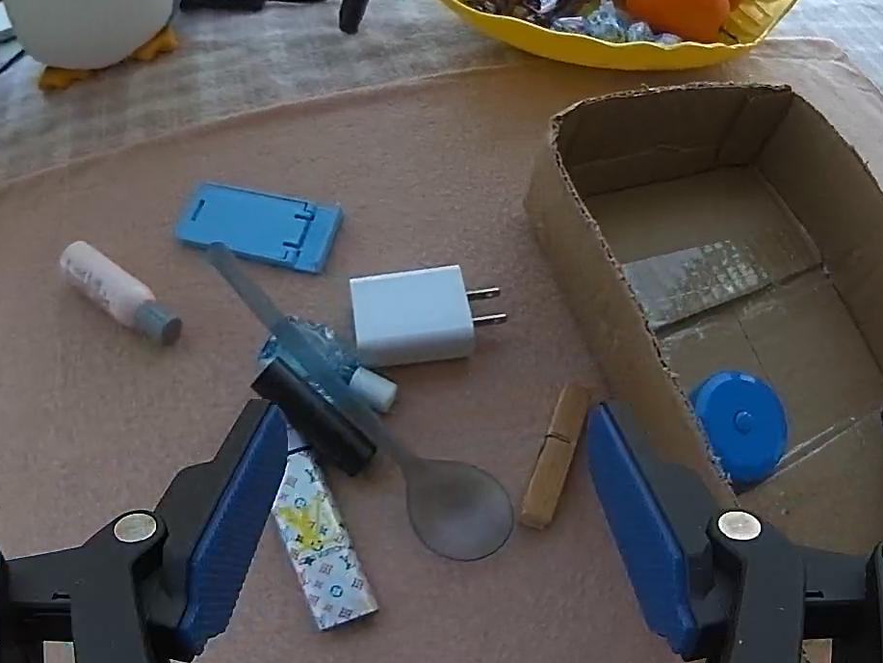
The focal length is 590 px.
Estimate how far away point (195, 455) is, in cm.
21.1
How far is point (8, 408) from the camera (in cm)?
20.9
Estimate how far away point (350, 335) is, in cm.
24.5
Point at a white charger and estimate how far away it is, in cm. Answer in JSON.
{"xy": [408, 316], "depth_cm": 22.8}
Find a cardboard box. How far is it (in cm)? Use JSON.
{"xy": [708, 225], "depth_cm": 28.5}
